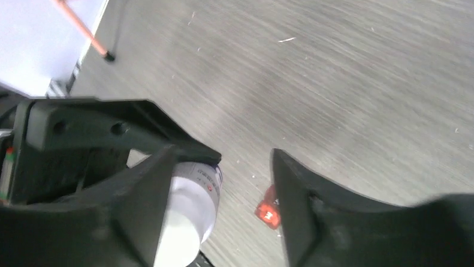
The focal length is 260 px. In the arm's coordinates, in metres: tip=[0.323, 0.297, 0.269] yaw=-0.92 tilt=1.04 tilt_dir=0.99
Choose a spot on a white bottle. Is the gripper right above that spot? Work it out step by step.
White bottle: pixel (197, 179)
Where the gripper would land: (310, 146)
Error right in the image ≈ -0.021 m
Error up in the image ≈ -0.018 m
Image right, in the arm's axes = (cos(yaw), sin(yaw)) = (cos(-0.92), sin(-0.92)) = (0.606, -0.796)
Image up, in the arm's axes = (-sin(yaw), cos(yaw)) = (0.796, 0.606)
Move = error right · image right + error up · image up = -0.021 · (0.606, -0.796) + (-0.018) · (0.796, 0.606) = (-0.027, 0.006) m
Target = tip + move = (0.323, 0.297) + (-0.027, 0.006) = (0.296, 0.303) m
Length of the move = √((-0.027)² + 0.006²) = 0.028 m
Lined up (within 0.02 m)? 0.028 ≥ 0.02, so no
